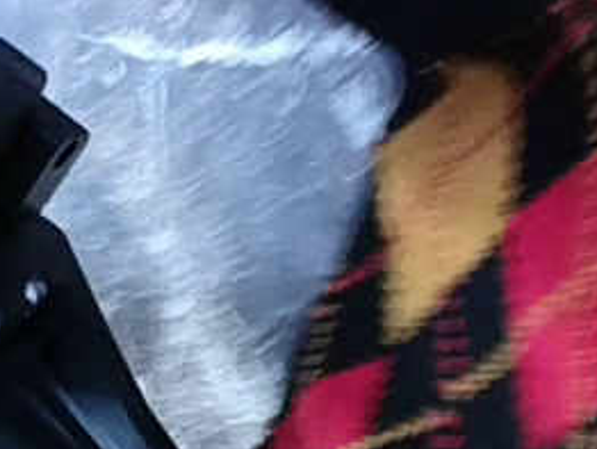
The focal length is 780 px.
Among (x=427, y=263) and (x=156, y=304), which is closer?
(x=427, y=263)

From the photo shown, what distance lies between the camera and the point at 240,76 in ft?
0.662

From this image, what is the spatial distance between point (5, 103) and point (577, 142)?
9.4 cm

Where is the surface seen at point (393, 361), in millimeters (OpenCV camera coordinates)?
(17, 24, 136)

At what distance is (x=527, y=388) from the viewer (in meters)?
0.111

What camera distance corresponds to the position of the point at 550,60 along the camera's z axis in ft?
0.367

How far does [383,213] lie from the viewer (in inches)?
5.69

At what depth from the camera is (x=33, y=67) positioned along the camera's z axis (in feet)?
0.475

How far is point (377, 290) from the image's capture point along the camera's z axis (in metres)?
0.143

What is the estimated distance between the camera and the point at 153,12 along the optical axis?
0.254m

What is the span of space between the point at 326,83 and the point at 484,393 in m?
0.080

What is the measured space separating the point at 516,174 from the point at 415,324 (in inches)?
1.27

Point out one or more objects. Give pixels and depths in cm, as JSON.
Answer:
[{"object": "black argyle sock", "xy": [543, 286], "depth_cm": 11.1}]

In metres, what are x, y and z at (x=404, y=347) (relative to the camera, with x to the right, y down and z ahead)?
(0.019, 0.021, 0.134)

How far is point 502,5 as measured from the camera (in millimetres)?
117

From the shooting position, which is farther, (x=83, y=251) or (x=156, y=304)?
(x=83, y=251)

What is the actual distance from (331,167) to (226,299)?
52 mm

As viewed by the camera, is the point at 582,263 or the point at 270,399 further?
the point at 270,399
